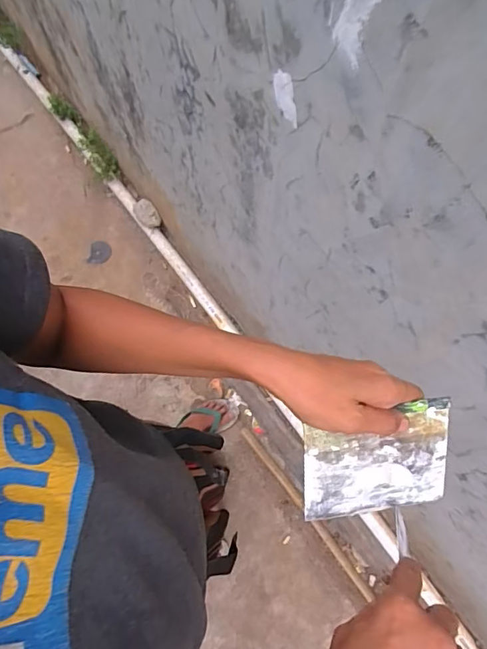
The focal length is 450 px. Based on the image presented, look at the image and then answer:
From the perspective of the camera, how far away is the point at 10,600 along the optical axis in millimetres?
209

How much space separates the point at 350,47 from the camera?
402 mm

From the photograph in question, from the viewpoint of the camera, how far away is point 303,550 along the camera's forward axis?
1250mm

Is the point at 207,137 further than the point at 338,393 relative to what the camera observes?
Yes

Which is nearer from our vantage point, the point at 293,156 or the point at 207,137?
the point at 293,156

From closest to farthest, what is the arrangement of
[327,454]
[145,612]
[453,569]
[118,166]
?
[145,612] → [327,454] → [453,569] → [118,166]

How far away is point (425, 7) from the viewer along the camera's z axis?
324 mm

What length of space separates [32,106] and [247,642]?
2020 millimetres

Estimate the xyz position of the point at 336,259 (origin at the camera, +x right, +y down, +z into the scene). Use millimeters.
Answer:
(135, -95, 652)

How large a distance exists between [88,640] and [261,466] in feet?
3.711

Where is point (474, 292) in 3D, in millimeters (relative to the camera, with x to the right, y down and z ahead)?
(229, -32, 442)

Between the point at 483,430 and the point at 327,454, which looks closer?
the point at 327,454

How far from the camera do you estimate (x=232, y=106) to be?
2.157 feet

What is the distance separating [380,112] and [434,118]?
0.062 m

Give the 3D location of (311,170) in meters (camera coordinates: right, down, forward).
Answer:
(0.087, -0.197, 0.573)

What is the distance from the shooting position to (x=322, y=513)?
0.347 metres

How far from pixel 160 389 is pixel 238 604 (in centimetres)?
64.0

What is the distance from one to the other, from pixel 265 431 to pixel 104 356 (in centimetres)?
104.3

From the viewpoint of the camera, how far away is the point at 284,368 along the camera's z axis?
314 millimetres

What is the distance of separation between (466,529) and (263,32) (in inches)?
33.23

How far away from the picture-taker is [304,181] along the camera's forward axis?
606mm

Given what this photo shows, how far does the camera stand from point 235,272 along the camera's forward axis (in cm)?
111.9

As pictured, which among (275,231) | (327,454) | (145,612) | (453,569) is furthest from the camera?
(453,569)
